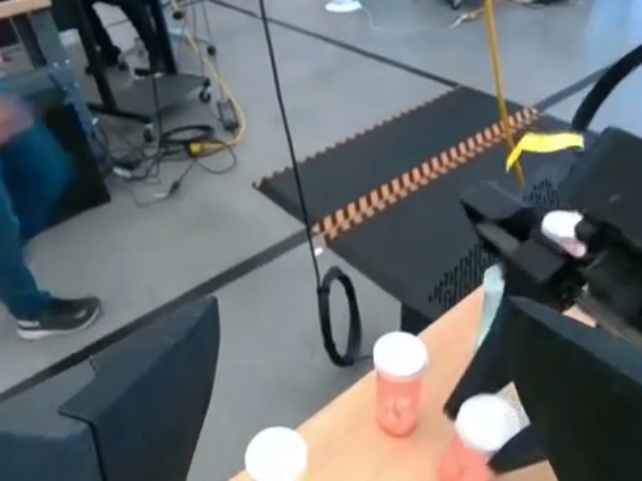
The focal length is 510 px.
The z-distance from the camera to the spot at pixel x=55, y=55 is 87.6 inches.
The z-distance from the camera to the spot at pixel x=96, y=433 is 2.4 inches.
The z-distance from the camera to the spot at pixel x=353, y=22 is 155.5 inches.
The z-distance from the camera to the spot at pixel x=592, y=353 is 3.0 inches.
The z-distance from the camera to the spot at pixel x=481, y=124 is 101.1 inches.
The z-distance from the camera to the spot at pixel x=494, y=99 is 109.3 inches.
